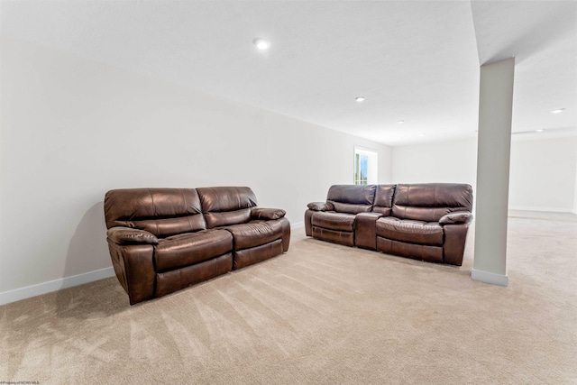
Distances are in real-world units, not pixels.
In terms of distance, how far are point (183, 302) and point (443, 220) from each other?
3.09m

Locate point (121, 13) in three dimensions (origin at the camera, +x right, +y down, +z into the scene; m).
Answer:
(-1.32, -1.41, 1.81)

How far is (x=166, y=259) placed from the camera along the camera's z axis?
209cm

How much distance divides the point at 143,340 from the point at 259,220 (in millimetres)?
2005

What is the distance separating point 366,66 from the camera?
2684 millimetres

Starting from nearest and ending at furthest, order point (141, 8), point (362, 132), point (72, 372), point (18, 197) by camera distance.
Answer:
1. point (72, 372)
2. point (141, 8)
3. point (18, 197)
4. point (362, 132)

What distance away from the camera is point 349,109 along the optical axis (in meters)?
4.35

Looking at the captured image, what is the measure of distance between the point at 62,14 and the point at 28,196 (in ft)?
5.38

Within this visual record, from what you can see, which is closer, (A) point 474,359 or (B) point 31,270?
(A) point 474,359

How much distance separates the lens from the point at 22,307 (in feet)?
6.54

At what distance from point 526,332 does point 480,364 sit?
0.59 meters

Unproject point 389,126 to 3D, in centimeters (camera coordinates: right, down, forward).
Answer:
(251, -165, 573)

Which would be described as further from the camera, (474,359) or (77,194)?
(77,194)

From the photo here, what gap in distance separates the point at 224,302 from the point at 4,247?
6.81 ft

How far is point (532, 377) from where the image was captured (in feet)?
4.00

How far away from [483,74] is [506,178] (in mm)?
1077

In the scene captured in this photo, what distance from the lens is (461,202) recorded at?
129 inches

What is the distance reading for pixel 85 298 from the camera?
212 cm

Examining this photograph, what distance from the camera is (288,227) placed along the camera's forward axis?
10.9 ft

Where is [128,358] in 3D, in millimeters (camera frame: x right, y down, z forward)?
(-970, 1006, 1391)

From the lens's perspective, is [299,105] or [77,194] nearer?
[77,194]

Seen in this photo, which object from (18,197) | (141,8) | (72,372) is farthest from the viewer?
(18,197)

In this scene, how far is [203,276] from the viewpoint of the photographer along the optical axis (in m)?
2.38
